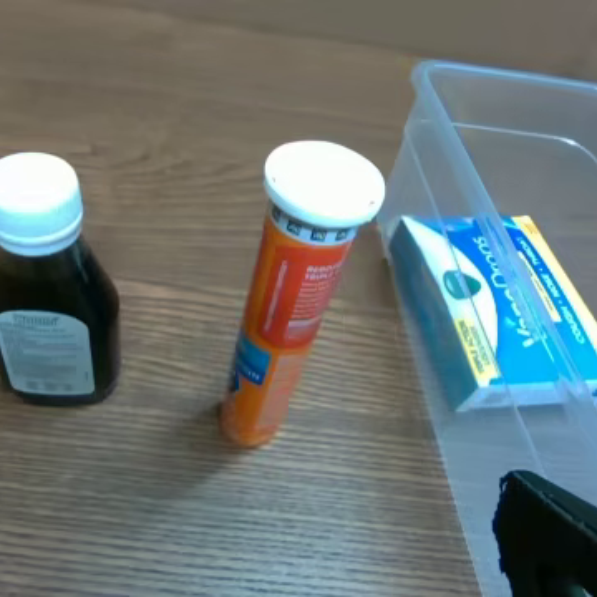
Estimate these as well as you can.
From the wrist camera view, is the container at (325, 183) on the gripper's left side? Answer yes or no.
No
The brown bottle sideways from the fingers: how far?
Left by 64 millimetres
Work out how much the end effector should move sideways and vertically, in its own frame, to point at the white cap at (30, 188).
Left by 63 millimetres, then up by 30 millimetres
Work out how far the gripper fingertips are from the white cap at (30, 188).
116 millimetres
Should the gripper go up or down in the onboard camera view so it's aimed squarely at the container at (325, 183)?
Up
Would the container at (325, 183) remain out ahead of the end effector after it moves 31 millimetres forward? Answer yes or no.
Yes
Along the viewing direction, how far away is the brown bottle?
186 millimetres
